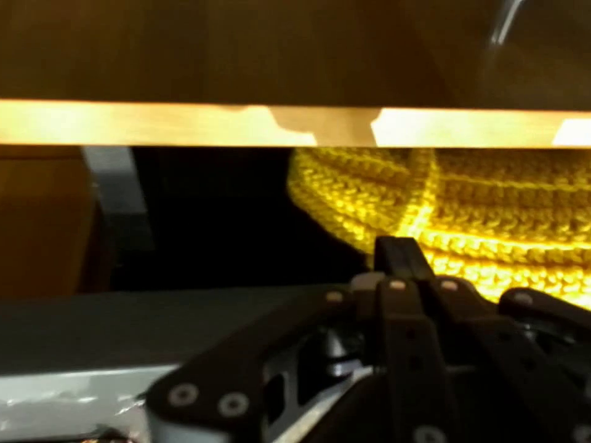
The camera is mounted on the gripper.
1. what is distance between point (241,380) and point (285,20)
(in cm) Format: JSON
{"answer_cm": 15.3}
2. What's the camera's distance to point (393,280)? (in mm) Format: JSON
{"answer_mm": 128}
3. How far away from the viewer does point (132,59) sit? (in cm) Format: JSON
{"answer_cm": 17.0}
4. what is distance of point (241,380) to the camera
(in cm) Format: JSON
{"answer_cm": 9.0}
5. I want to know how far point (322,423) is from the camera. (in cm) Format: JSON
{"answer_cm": 8.3}
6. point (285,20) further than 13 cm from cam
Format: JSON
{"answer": true}
